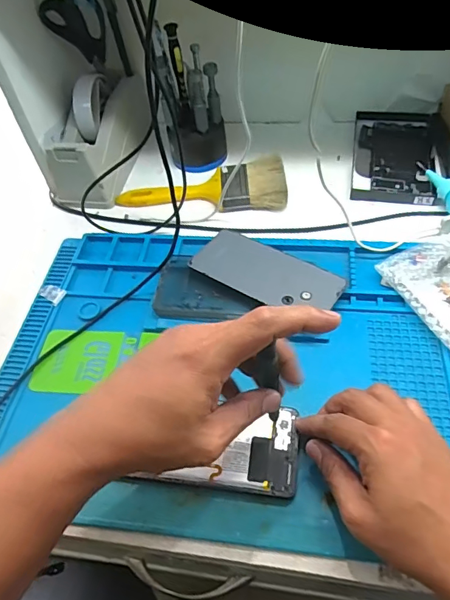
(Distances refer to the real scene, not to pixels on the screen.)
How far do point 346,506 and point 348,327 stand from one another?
0.631 feet

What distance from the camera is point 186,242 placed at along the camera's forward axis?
21.39 inches

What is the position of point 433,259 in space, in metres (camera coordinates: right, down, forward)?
(0.220, -0.043, 0.478)

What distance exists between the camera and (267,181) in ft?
1.904

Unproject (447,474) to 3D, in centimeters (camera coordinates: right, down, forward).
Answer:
(14.2, 11.1, 28.8)

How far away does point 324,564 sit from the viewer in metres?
0.333

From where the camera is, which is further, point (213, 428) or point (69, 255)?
point (69, 255)

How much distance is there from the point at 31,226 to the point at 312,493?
1812 mm

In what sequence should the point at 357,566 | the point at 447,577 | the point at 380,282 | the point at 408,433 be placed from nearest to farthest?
the point at 447,577, the point at 408,433, the point at 357,566, the point at 380,282

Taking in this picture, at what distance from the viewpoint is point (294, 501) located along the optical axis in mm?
358

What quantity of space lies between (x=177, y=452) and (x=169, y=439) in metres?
0.011

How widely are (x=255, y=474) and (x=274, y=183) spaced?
0.360 metres

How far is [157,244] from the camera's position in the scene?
0.546m

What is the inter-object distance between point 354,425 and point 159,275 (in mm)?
264

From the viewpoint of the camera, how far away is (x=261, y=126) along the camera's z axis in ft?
2.300

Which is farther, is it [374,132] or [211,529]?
[374,132]

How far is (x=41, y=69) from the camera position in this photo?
1.803 feet

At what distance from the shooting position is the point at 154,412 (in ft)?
0.866

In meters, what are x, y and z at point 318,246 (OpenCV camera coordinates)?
(0.107, -0.060, 0.514)

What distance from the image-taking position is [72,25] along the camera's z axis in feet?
1.814

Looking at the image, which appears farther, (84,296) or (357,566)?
(84,296)

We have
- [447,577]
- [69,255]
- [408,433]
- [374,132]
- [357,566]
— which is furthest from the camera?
[374,132]

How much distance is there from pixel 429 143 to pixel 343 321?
1.084 ft
